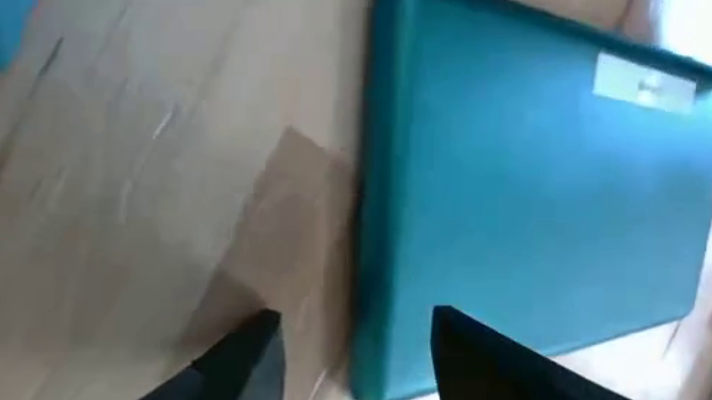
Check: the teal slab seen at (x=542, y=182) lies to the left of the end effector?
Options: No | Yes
No
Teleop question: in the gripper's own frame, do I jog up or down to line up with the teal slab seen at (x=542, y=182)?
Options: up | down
up
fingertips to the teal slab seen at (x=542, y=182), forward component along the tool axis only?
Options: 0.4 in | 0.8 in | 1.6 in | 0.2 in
1.6 in
